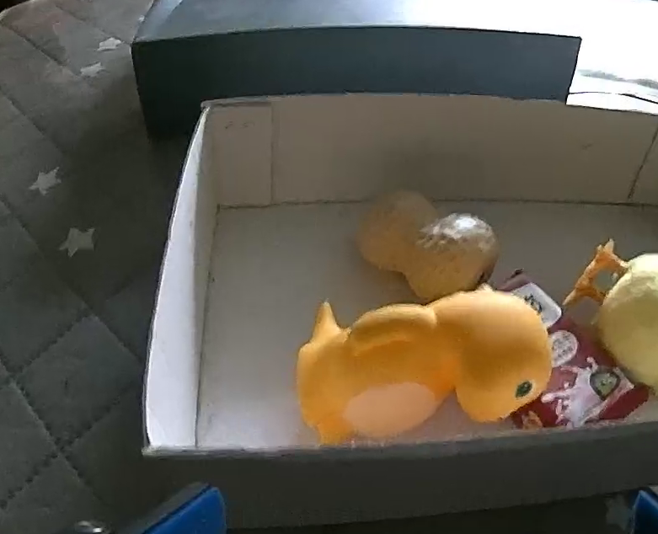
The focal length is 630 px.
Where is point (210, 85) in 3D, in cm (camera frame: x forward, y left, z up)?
(37.7, 7.6, 11.3)

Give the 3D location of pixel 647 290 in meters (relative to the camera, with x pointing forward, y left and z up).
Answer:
(0.239, -0.132, -0.007)

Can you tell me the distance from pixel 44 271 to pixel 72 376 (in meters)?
0.08

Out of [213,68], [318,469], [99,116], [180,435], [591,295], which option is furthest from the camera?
[99,116]

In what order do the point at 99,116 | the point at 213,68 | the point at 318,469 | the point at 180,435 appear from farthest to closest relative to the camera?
the point at 99,116 → the point at 213,68 → the point at 180,435 → the point at 318,469

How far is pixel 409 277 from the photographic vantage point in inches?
11.35

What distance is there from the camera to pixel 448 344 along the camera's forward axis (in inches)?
8.63

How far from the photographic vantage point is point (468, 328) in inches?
8.60

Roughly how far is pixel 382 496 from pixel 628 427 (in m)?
0.09

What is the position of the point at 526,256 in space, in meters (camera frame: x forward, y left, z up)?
(0.323, -0.104, 0.007)

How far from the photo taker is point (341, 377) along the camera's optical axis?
22.4 centimetres

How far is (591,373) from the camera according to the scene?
0.24 meters

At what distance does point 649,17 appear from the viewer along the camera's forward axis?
583mm

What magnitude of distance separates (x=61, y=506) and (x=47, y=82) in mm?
366

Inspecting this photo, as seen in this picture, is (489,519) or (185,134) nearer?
(489,519)

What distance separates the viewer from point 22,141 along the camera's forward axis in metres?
0.41

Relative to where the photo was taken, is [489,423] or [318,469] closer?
[318,469]

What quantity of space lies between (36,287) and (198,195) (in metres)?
0.11

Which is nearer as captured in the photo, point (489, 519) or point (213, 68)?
point (489, 519)

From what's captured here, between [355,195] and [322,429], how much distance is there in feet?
0.51

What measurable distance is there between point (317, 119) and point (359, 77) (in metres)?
0.08

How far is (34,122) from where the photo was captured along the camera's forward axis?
43.0 centimetres

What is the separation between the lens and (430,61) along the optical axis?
1.229ft
